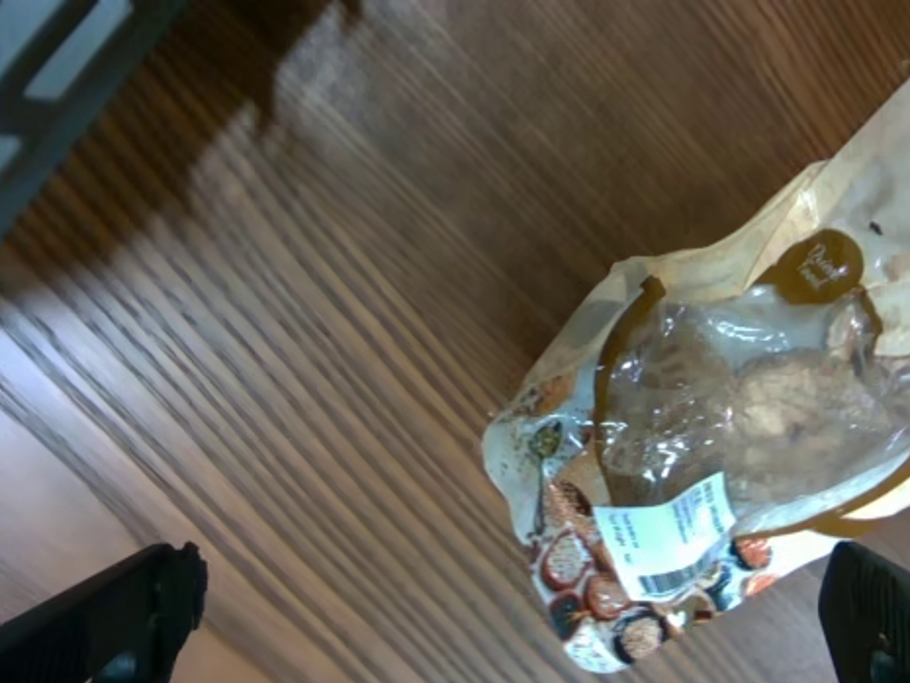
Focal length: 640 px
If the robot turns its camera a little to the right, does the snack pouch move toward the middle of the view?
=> yes
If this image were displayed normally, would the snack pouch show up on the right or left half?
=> right
